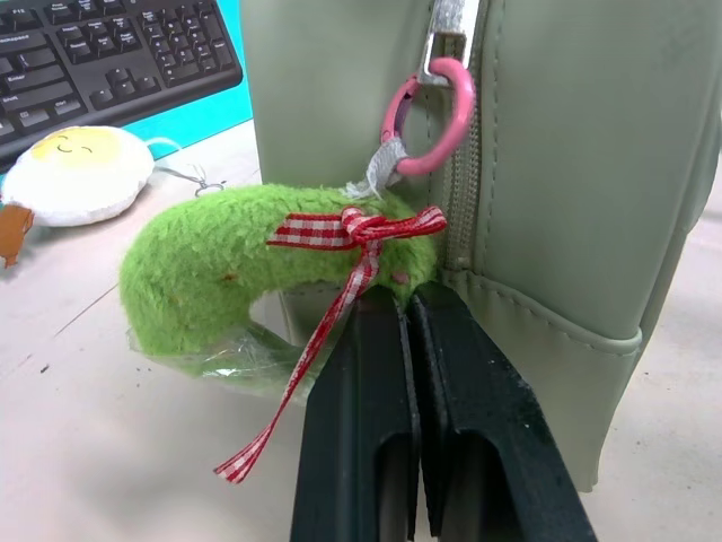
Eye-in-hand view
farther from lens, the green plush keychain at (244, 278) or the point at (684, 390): point at (684, 390)
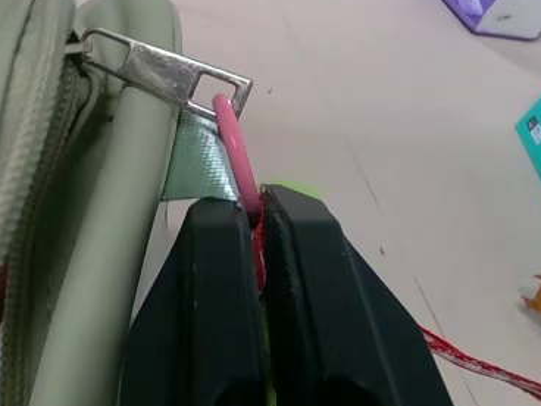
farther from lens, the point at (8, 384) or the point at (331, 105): point at (331, 105)
